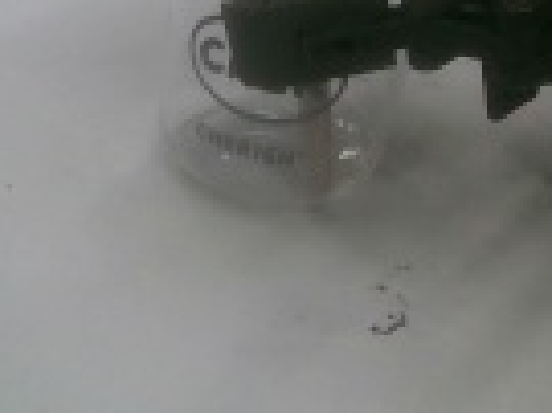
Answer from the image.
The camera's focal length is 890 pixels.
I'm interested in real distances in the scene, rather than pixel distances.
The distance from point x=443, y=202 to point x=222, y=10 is 4 in.
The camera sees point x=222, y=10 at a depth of 8 in.
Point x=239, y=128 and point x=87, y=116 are 3 in apart.
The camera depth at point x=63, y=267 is 9 in.
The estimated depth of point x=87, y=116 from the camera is 12 in.
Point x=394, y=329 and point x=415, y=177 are 3 in apart.
